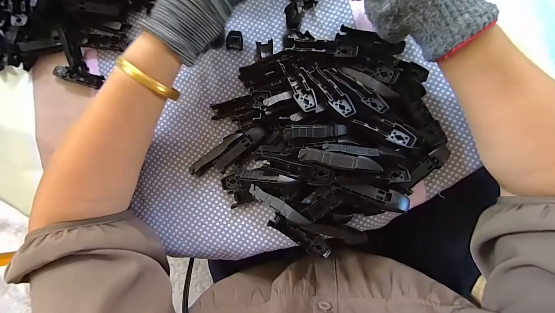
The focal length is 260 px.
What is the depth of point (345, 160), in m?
0.212
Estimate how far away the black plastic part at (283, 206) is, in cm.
24.5
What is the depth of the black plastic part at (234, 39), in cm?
29.8
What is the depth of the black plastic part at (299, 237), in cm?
26.8
